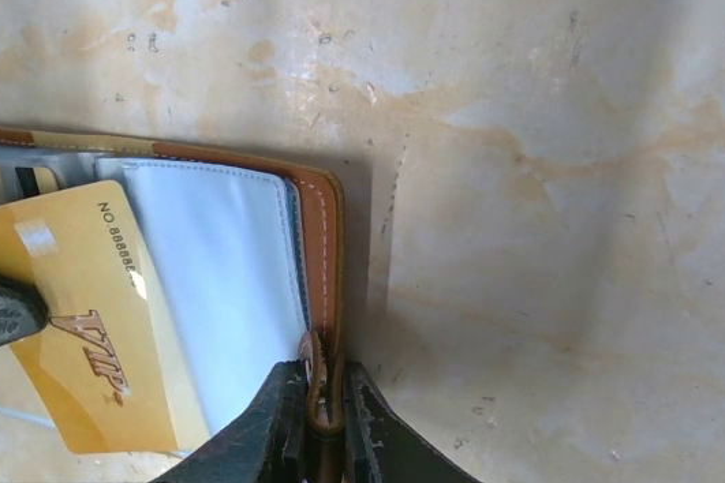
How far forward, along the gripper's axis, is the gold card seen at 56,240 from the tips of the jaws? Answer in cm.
3.2cm
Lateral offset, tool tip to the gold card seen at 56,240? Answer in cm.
left: 7.2cm
